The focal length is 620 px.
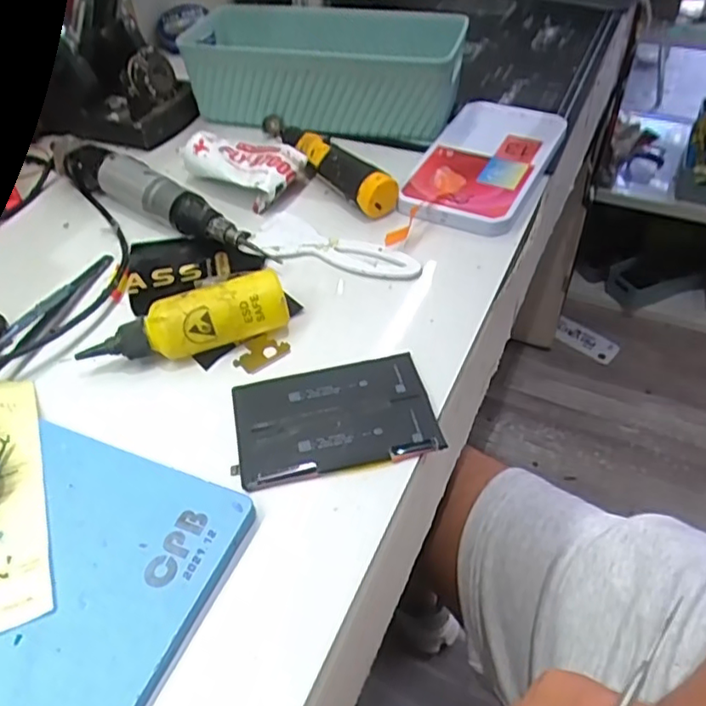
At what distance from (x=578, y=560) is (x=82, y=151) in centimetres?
50.6

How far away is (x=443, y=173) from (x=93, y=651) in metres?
0.387

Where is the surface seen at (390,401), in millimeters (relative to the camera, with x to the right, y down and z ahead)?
(21, 26, 336)

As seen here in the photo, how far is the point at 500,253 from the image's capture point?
43.8 centimetres

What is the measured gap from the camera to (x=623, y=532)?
46.5 cm

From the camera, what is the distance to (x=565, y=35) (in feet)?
2.578

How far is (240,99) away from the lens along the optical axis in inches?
23.37

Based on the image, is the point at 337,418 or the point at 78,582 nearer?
the point at 78,582

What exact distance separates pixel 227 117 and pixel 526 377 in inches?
38.61

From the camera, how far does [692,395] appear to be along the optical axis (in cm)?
132.1

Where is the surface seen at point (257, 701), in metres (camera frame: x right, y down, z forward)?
(-0.038, 0.138, 0.244)

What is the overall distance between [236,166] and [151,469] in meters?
0.278

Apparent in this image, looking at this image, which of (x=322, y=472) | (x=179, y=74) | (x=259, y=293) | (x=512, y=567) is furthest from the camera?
(x=179, y=74)

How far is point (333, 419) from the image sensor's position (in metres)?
0.330

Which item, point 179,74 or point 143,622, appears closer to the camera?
point 143,622

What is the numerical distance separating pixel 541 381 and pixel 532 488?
893 millimetres

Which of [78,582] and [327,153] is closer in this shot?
[78,582]

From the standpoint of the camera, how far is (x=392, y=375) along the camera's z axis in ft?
1.148

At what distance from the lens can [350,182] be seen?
1.536ft

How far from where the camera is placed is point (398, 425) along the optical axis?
0.325 metres

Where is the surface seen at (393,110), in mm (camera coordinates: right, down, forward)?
(36, -214, 543)

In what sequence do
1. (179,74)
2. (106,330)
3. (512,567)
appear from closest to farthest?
(106,330), (512,567), (179,74)

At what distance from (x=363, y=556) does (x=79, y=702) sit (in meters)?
0.127
